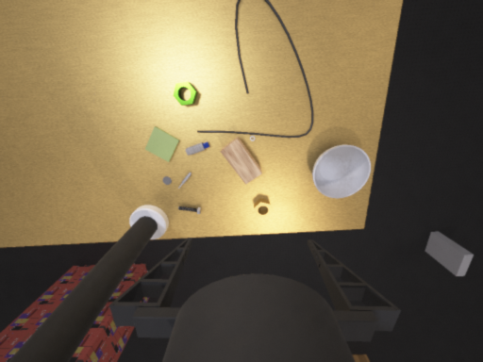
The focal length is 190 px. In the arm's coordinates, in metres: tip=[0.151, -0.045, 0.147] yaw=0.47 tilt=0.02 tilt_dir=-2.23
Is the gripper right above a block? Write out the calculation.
Block: pixel (241, 160)
Going straight down, the gripper lands at: (248, 163)
Offset right in the image ≈ -0.015 m
Offset up in the image ≈ 0.006 m
Image right, in the arm's axes = (cos(yaw), sin(yaw)) = (cos(0.47), sin(0.47)) = (0.892, 0.453)
Image up, in the arm's axes = (-sin(yaw), cos(yaw)) = (-0.453, 0.892)
Move = offset right × image right + offset up × image up = -0.015 × (0.892, 0.453) + 0.006 × (-0.453, 0.892) = (-0.016, -0.001) m
Goal = tip + move = (0.151, -0.045) + (-0.016, -0.001) = (0.135, -0.046) m
Length of the move = √((-0.016)² + (-0.001)²) = 0.016 m
Lined up (within 0.02 m)? 0.016 < 0.02, so yes
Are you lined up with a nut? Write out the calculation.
Nut: pixel (262, 212)
Going straight down, the gripper lands at: (248, 163)
Offset right in the image ≈ 0.038 m
Offset up in the image ≈ -0.128 m
Image right, in the arm's axes = (cos(yaw), sin(yaw)) = (cos(0.47), sin(0.47)) = (0.892, 0.453)
Image up, in the arm's axes = (-sin(yaw), cos(yaw)) = (-0.453, 0.892)
Move = offset right × image right + offset up × image up = 0.038 × (0.892, 0.453) + (-0.128) × (-0.453, 0.892) = (0.092, -0.097) m
Goal = tip + move = (0.151, -0.045) + (0.092, -0.097) = (0.243, -0.142) m
Length of the move = √(0.092² + (-0.097)²) = 0.134 m
Lined up (within 0.02 m)? 0.134 ≥ 0.02, so no
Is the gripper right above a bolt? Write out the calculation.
Bolt: pixel (190, 209)
Going straight down, the gripper lands at: (248, 163)
Offset right in the image ≈ -0.136 m
Offset up in the image ≈ -0.124 m
Image right, in the arm's axes = (cos(yaw), sin(yaw)) = (cos(0.47), sin(0.47)) = (0.892, 0.453)
Image up, in the arm's axes = (-sin(yaw), cos(yaw)) = (-0.453, 0.892)
Move = offset right × image right + offset up × image up = -0.136 × (0.892, 0.453) + (-0.124) × (-0.453, 0.892) = (-0.065, -0.172) m
Goal = tip + move = (0.151, -0.045) + (-0.065, -0.172) = (0.086, -0.217) m
Length of the move = √((-0.065)² + (-0.172)²) = 0.184 m
Lined up (within 0.02 m)? 0.184 ≥ 0.02, so no
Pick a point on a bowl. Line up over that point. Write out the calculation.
Bowl: pixel (341, 171)
Going straight down, the gripper lands at: (248, 163)
Offset right in the image ≈ 0.208 m
Offset up in the image ≈ -0.021 m
Image right, in the arm's axes = (cos(yaw), sin(yaw)) = (cos(0.47), sin(0.47)) = (0.892, 0.453)
Image up, in the arm's axes = (-sin(yaw), cos(yaw)) = (-0.453, 0.892)
Move = offset right × image right + offset up × image up = 0.208 × (0.892, 0.453) + (-0.021) × (-0.453, 0.892) = (0.195, 0.075) m
Goal = tip + move = (0.151, -0.045) + (0.195, 0.075) = (0.346, 0.030) m
Length of the move = √(0.195² + 0.075²) = 0.209 m
Lined up to begin with (within 0.02 m)? 0.209 ≥ 0.02, so no
